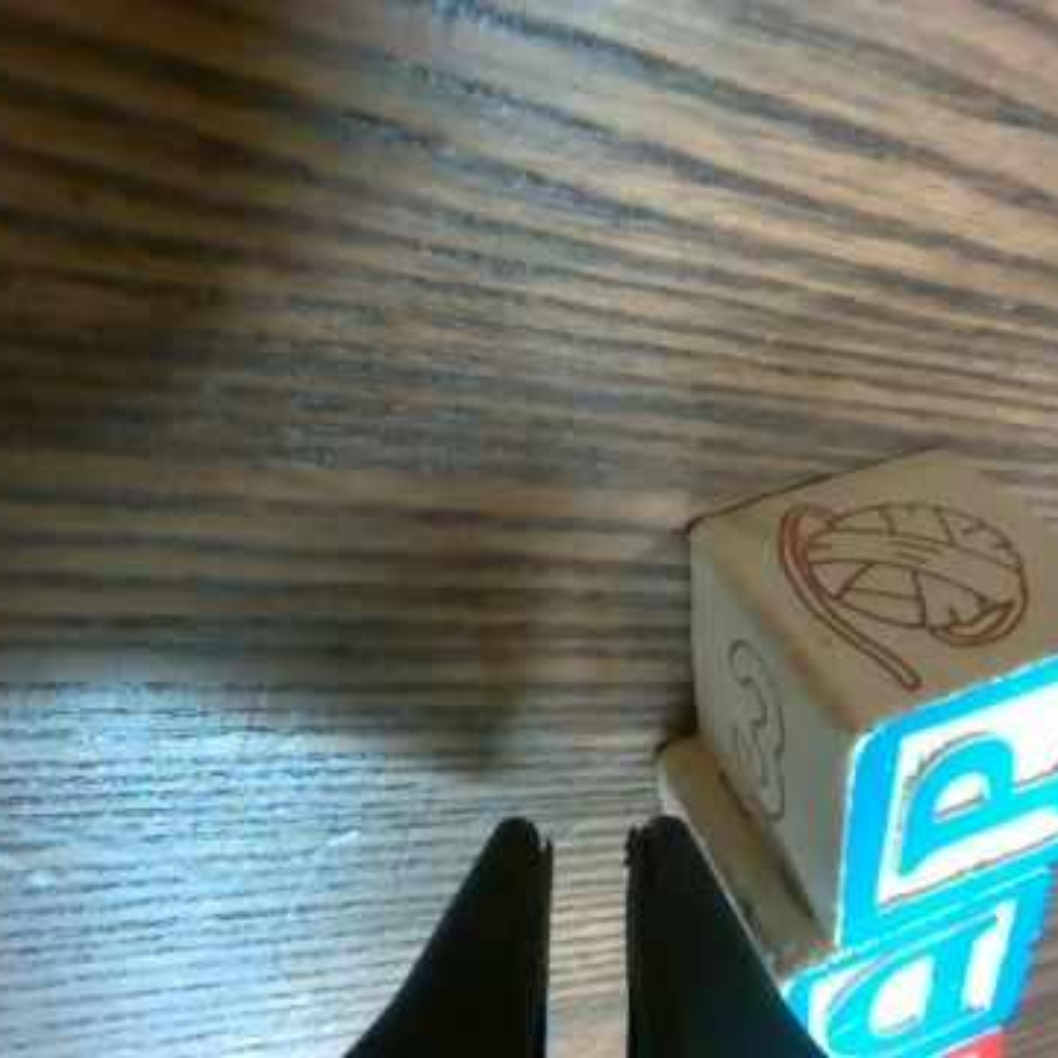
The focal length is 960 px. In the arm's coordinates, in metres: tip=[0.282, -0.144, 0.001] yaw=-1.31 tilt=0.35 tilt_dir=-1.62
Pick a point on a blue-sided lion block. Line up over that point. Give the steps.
Blue-sided lion block: at (930, 656)
Spot straight below the gripper: (532, 777)
Offset right in the picture ~ 0.026 m
Offset up in the picture ~ 0.031 m
Picture right, in the arm's axes = (cos(yaw), sin(yaw)) = (cos(-1.31), sin(-1.31)) = (0.258, -0.966)
Picture up, in the arm's axes = (-sin(yaw), cos(yaw)) = (0.966, 0.258)
Move = offset right * picture right + offset up * picture up = 0.026 * (0.258, -0.966) + 0.031 * (0.966, 0.258) = (0.037, -0.017) m
Goal = tip + move = (0.282, -0.144) + (0.037, -0.017) = (0.319, -0.161) m
Length of the move = sqrt(0.037**2 + (-0.017)**2) = 0.041 m
Lined up to begin with (within 0.02 m)? 0.041 >= 0.02, so no
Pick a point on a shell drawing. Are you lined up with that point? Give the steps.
Shell drawing: at (897, 562)
Spot straight below the gripper: (532, 777)
Offset right in the picture ~ 0.030 m
Offset up in the picture ~ 0.032 m
Picture right, in the arm's axes = (cos(yaw), sin(yaw)) = (cos(-1.31), sin(-1.31)) = (0.258, -0.966)
Picture up, in the arm's axes = (-sin(yaw), cos(yaw)) = (0.966, 0.258)
Move = offset right * picture right + offset up * picture up = 0.030 * (0.258, -0.966) + 0.032 * (0.966, 0.258) = (0.039, -0.021) m
Goal = tip + move = (0.282, -0.144) + (0.039, -0.021) = (0.321, -0.165) m
Length of the move = sqrt(0.039**2 + (-0.021)**2) = 0.044 m
Lined up (within 0.02 m)? 0.044 >= 0.02, so no
